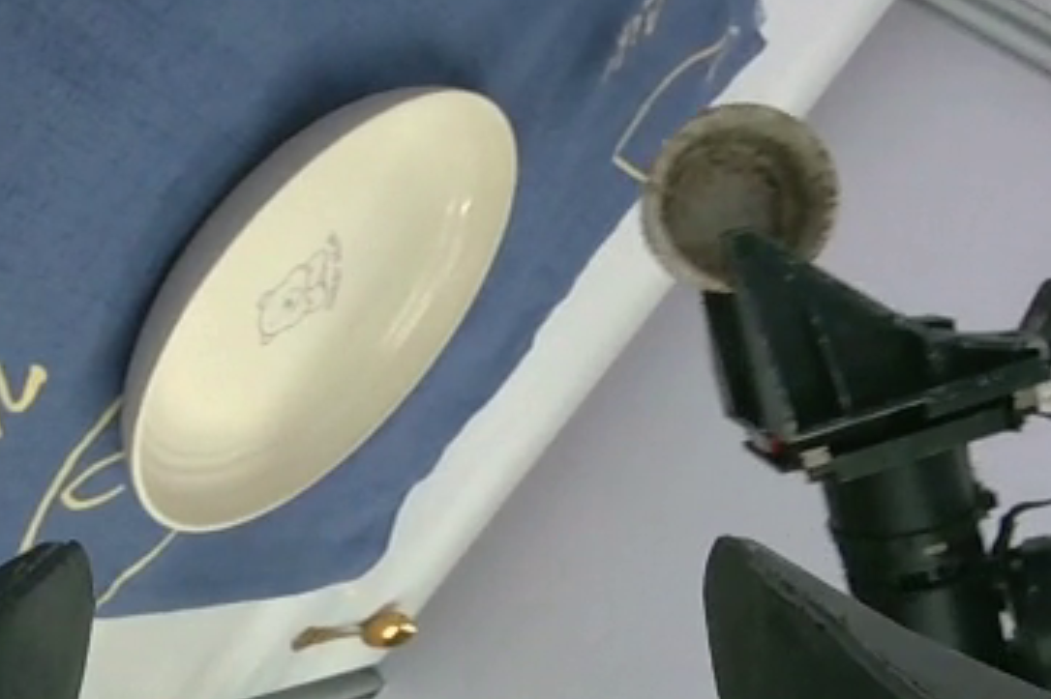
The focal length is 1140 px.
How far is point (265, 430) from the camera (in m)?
0.486
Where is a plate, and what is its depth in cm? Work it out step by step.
Position in the image: (329, 279)
Endpoints: (139, 500), (487, 99)
Span in pixels = √((487 - 139)² + (500 - 99)²) = 531 px
Actual span ≈ 19.4 cm
Depth = focal length × actual span / span in pixels = 1140 × 19.4 / 531 = 41.6 cm
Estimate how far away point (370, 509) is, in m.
0.671
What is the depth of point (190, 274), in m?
0.352
